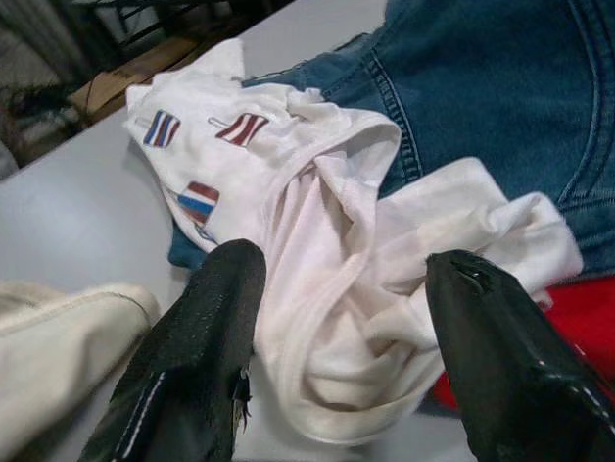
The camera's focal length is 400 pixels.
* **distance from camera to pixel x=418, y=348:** 5.2 inches
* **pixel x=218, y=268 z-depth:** 3.3 inches
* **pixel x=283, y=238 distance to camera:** 7.3 inches
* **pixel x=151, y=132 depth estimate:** 14.1 inches
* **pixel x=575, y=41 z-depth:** 7.2 inches
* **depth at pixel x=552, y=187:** 6.7 inches
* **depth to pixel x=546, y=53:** 7.6 inches
